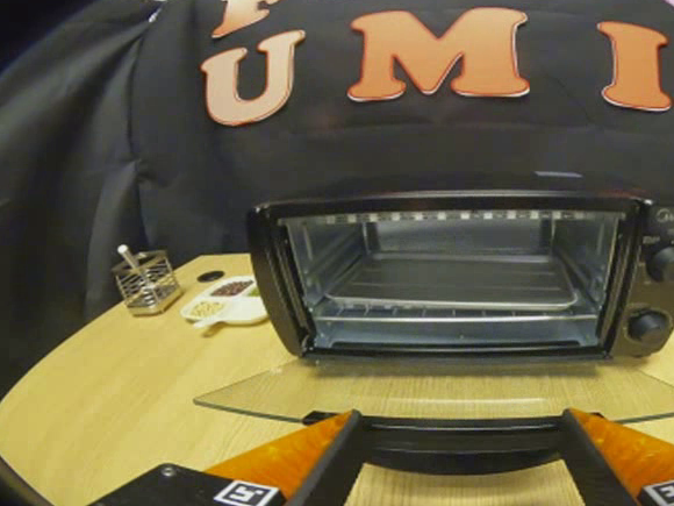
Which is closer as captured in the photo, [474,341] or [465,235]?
[474,341]

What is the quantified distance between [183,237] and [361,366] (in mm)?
986

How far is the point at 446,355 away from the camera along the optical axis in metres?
0.323

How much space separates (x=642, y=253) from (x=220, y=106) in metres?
1.084

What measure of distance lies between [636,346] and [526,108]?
2.228 ft

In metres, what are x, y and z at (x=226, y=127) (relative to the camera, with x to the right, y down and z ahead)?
(-0.343, -0.404, 1.009)

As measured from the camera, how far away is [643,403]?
0.733ft

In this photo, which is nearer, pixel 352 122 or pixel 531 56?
pixel 531 56

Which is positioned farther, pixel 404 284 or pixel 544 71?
pixel 544 71

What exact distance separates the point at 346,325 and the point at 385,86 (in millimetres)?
700

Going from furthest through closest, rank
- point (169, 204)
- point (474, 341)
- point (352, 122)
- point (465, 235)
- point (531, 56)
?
point (169, 204)
point (352, 122)
point (531, 56)
point (465, 235)
point (474, 341)

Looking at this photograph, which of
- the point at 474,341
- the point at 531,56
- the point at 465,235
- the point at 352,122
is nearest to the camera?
the point at 474,341

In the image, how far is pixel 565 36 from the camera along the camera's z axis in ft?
2.025

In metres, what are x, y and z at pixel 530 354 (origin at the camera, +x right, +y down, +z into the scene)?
(0.170, 0.105, 0.297)

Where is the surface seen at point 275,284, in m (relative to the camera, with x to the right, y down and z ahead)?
(-0.056, 0.031, 0.340)

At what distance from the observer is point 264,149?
3.240 ft

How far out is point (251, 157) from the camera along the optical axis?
1010mm

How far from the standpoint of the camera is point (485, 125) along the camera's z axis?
0.765m

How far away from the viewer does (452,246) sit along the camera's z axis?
1.666ft

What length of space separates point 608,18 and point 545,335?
87.0cm

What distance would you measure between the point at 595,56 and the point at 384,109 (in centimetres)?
51.6

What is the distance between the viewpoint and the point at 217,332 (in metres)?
0.518

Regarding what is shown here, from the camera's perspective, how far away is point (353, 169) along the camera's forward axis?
3.001 ft
